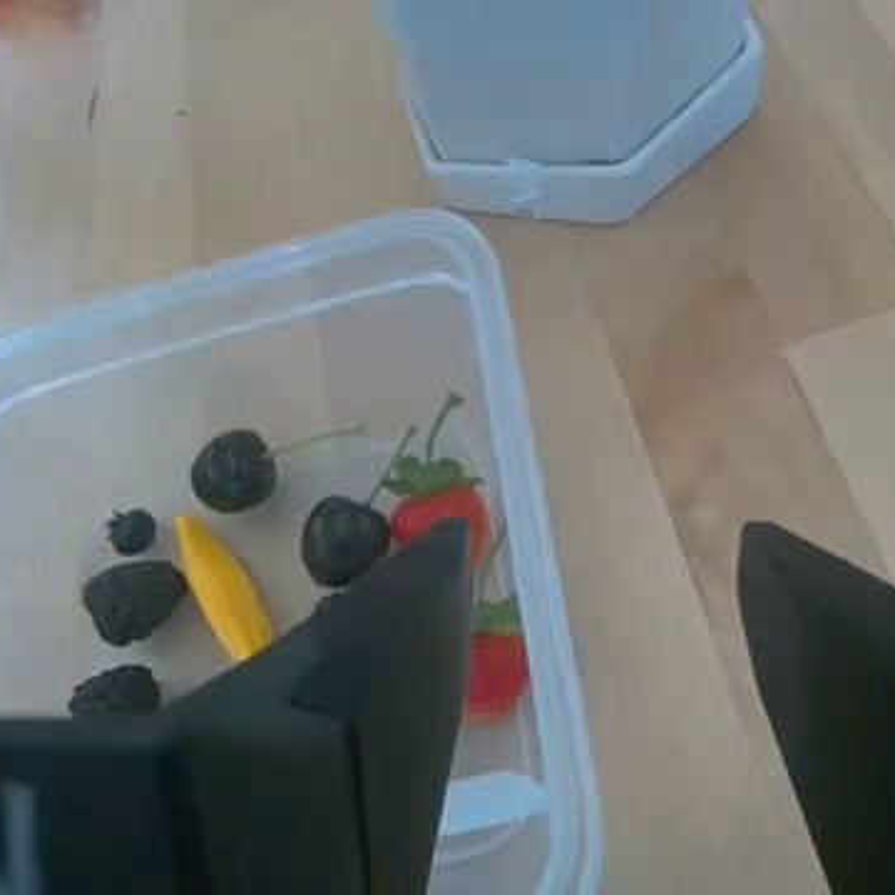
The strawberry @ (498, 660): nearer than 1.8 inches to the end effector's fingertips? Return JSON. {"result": false}
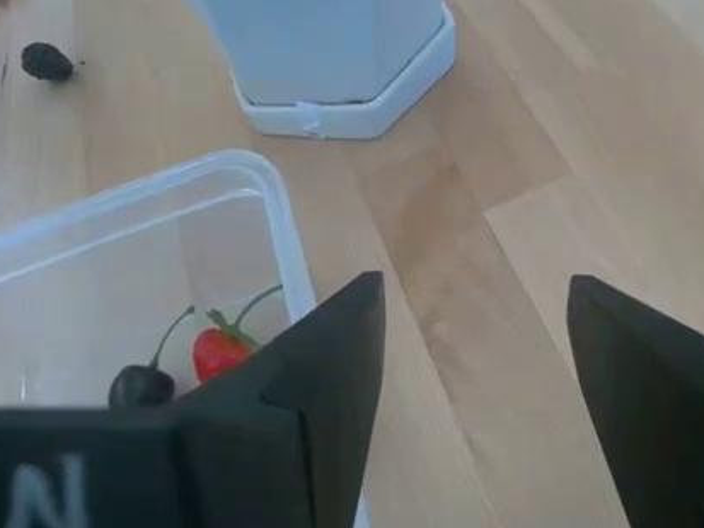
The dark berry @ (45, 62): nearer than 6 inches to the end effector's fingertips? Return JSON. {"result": false}
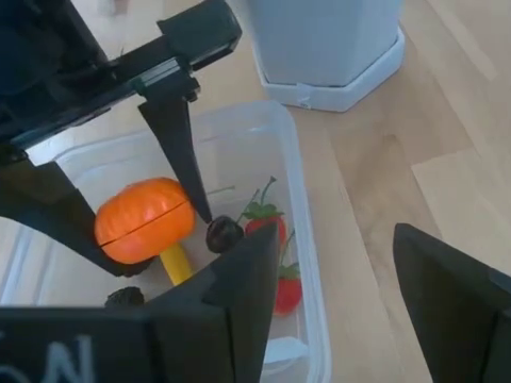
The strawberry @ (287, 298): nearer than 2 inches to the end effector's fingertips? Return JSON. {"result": false}
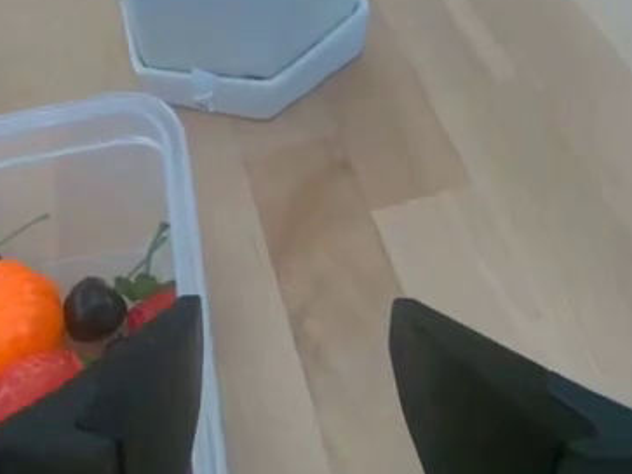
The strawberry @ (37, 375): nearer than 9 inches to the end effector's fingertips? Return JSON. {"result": true}
